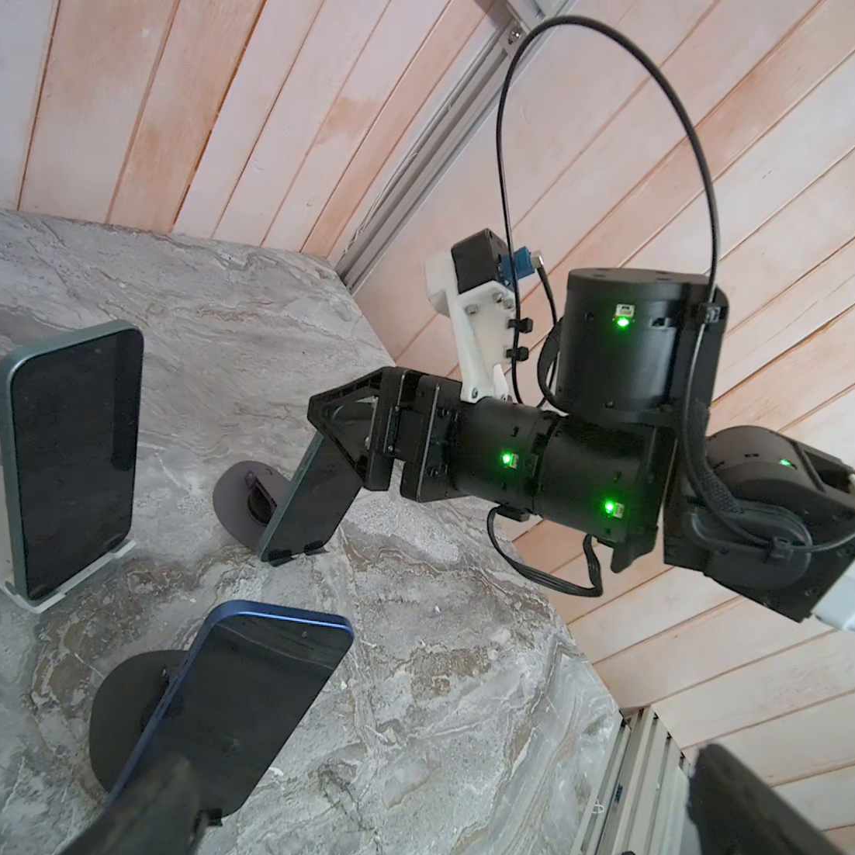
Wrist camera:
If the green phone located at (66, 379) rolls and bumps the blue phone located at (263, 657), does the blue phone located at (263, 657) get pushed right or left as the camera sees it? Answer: right
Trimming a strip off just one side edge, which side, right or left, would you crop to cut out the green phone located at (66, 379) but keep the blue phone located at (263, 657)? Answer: left
